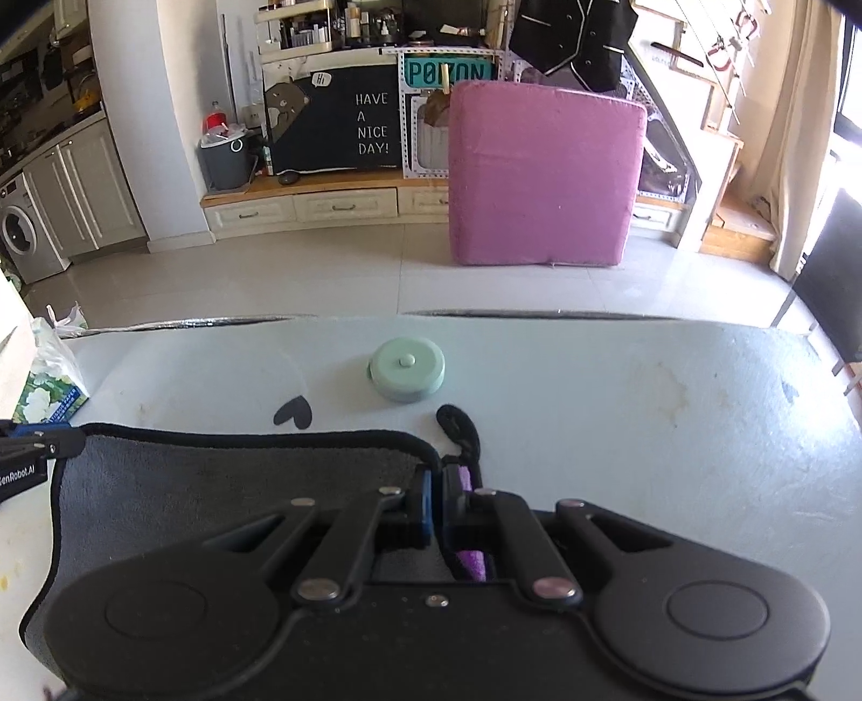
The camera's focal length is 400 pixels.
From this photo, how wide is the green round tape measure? 51mm
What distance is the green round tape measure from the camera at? 264mm
